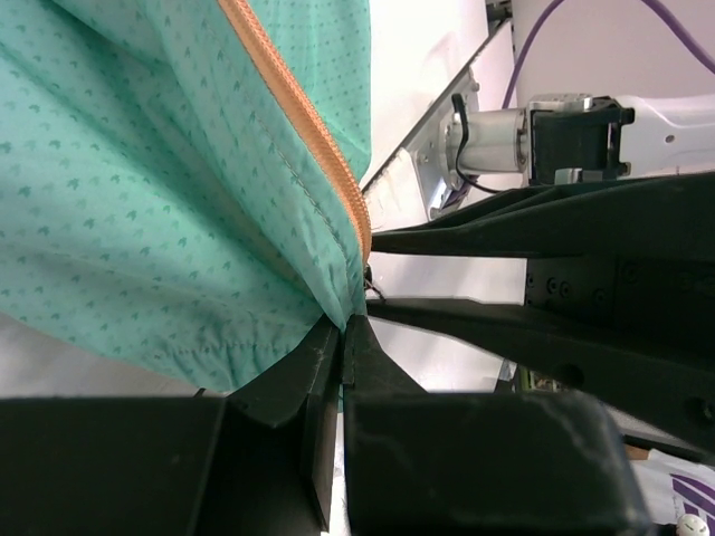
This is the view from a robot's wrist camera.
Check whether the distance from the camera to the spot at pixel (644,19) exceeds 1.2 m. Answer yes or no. no
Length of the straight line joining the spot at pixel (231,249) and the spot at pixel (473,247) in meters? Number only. 0.08
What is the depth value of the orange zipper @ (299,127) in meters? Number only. 0.12
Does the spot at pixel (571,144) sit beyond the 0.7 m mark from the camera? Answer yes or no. no
